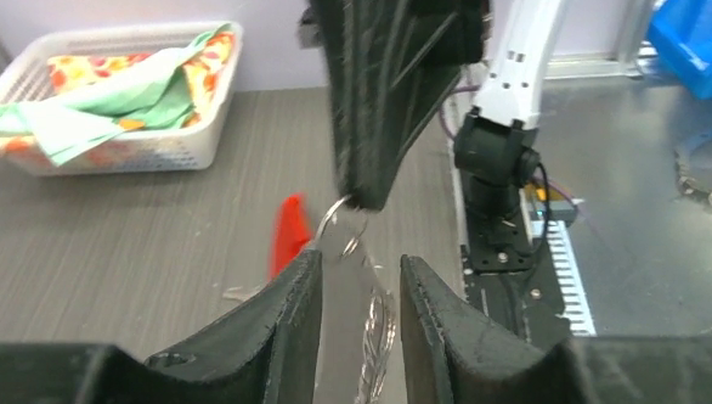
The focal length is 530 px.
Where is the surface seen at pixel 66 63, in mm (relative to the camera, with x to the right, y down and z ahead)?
(-457, -218, 831)

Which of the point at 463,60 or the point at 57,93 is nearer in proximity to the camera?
the point at 463,60

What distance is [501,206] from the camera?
0.618 metres

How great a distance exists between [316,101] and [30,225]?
1.454 feet

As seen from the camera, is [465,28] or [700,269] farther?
[700,269]

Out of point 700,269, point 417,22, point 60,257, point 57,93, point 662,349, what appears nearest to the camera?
point 662,349

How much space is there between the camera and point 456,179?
696 millimetres

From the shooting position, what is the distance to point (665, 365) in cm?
3.3

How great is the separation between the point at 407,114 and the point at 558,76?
0.718 m

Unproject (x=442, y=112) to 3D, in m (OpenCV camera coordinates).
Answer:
(0.130, -0.133, 0.778)

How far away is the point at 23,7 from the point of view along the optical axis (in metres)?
0.821

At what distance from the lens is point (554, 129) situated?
29.14 inches

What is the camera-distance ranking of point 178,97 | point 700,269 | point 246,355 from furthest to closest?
point 178,97 → point 700,269 → point 246,355

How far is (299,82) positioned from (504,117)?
43.0cm

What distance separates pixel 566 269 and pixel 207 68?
52.3 cm

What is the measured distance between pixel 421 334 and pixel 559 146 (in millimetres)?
689

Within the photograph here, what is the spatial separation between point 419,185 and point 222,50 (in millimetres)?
332

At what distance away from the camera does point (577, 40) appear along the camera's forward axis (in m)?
0.814

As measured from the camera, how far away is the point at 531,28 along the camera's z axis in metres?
0.499

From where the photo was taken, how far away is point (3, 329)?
616 millimetres

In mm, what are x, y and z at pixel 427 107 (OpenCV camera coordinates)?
(26, -35, 193)

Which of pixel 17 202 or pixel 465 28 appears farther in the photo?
pixel 17 202

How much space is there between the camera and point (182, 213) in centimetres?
70.6
